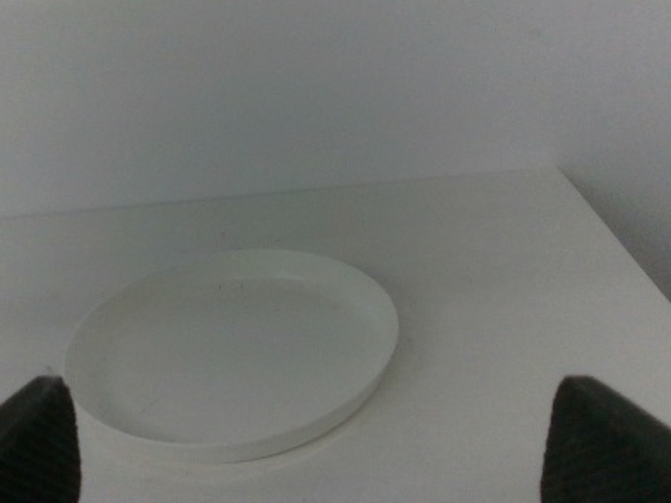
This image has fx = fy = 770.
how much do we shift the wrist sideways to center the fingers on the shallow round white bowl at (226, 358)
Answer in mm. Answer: Left: 31 millimeters
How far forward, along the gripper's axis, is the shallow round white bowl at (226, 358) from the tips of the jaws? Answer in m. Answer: Roughly 0.289 meters
